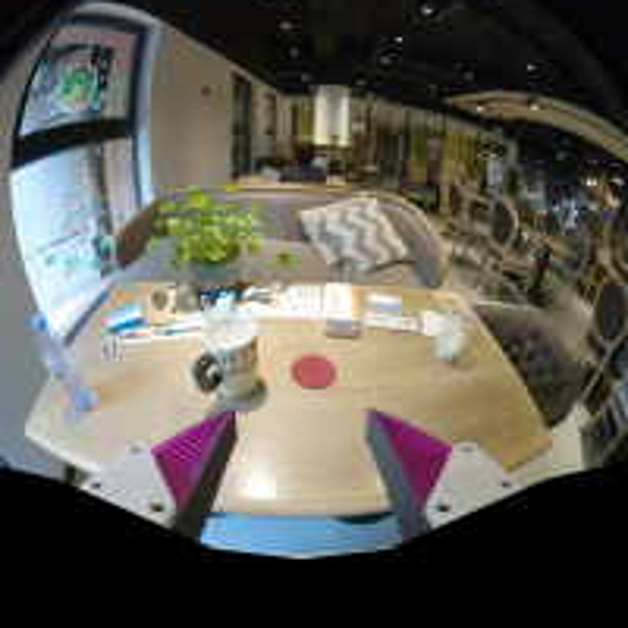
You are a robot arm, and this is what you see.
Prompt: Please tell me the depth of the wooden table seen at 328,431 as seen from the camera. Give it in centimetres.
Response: 42.8cm

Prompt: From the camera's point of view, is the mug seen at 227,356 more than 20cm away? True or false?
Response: True

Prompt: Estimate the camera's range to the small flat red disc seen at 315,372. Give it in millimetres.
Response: 537mm

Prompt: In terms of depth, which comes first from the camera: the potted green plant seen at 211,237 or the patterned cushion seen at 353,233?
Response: The potted green plant

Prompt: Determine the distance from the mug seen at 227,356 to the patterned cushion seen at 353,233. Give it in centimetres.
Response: 115.3cm

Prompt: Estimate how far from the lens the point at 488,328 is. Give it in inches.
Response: 37.3in

